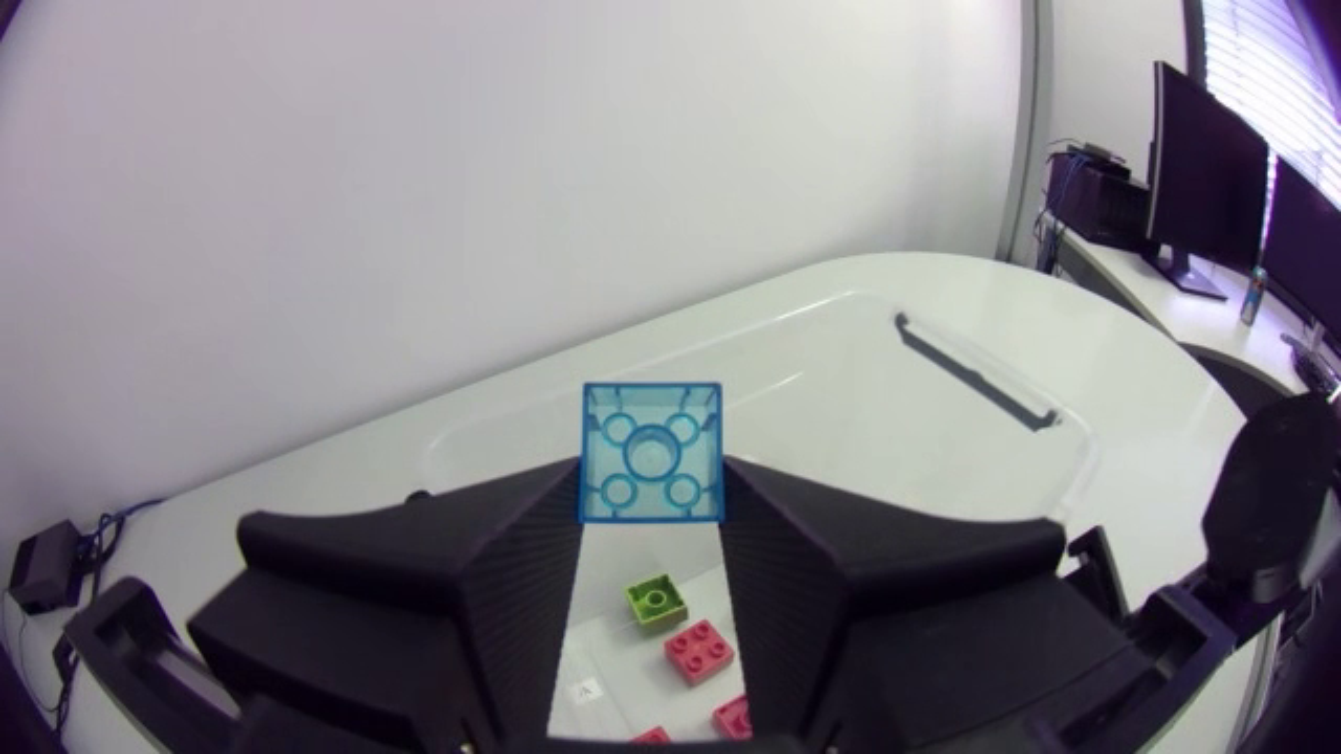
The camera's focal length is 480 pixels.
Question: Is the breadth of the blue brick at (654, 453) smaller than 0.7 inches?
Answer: No

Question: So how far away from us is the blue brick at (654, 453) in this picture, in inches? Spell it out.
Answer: Four inches

